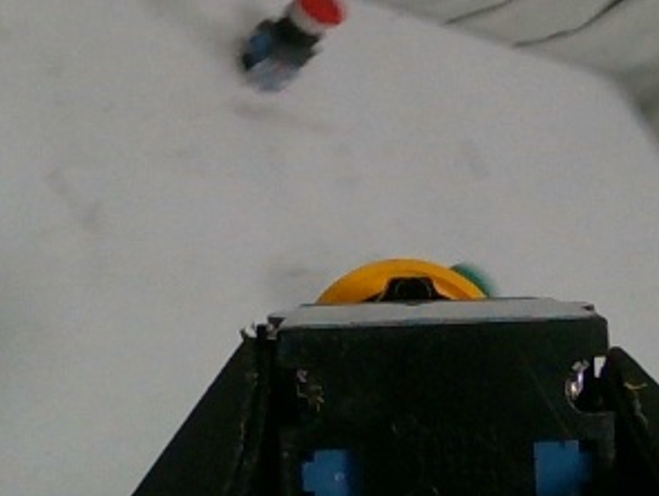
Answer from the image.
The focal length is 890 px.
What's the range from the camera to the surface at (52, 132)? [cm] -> 46.7
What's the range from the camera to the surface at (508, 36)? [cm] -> 85.8
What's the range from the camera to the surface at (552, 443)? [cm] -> 8.6
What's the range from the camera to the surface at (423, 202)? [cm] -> 65.2
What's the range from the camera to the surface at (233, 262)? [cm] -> 50.4
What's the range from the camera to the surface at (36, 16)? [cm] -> 50.2
